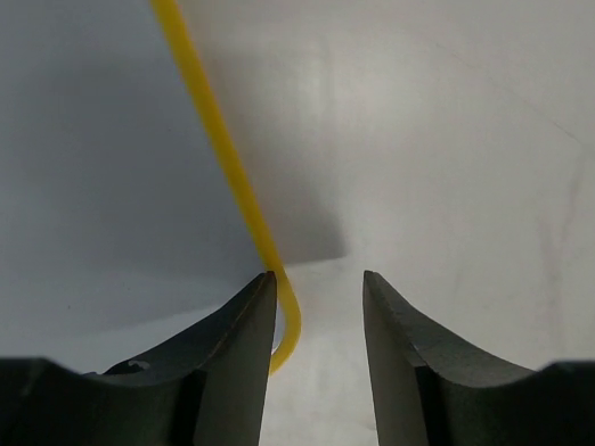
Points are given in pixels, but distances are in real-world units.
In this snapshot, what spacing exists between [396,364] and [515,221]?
114mm

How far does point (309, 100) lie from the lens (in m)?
0.14

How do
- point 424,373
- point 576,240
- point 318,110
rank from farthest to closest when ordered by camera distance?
point 576,240
point 318,110
point 424,373

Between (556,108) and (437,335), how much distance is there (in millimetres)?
113

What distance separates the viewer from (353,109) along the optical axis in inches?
5.47

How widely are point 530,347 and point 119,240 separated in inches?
7.29

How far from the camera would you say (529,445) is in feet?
0.12

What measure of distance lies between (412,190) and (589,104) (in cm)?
7.5

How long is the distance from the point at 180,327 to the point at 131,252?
0.03 metres

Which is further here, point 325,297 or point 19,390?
point 325,297

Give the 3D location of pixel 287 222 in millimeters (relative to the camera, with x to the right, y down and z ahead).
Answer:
(-3, 0, 149)

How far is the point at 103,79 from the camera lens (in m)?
0.12

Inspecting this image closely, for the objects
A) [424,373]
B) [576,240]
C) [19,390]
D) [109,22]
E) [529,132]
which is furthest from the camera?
[576,240]

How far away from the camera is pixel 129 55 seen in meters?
0.12

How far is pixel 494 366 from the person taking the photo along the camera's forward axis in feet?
0.23

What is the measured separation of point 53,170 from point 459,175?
5.08 inches

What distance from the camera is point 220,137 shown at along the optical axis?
0.13m

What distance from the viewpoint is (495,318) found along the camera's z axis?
19.0 cm

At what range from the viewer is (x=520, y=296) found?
18.9 cm

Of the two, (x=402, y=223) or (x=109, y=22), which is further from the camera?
(x=402, y=223)

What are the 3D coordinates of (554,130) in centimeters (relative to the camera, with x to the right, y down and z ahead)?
(9.5, -3.4, 15.9)

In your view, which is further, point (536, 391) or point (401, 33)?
point (401, 33)

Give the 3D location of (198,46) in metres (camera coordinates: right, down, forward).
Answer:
(-0.026, -0.048, 0.122)
